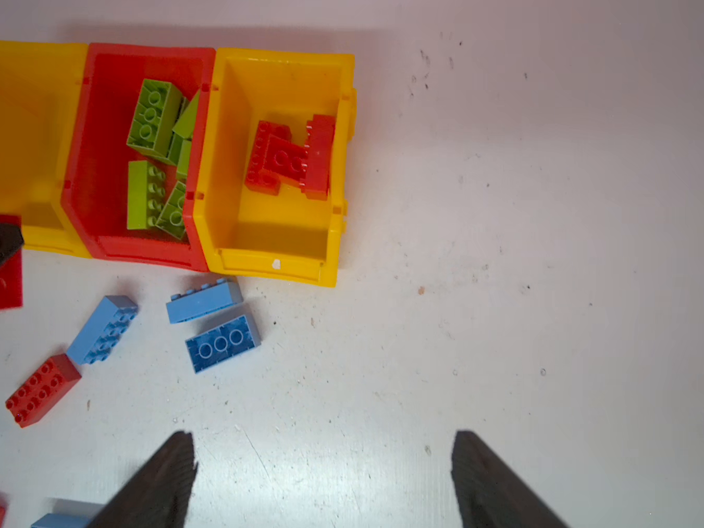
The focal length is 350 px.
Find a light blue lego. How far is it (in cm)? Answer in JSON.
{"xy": [232, 338], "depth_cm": 33.2}
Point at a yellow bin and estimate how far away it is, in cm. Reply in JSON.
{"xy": [263, 234], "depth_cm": 35.7}
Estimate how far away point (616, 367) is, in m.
0.314
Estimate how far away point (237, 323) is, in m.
0.342
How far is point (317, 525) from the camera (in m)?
0.326
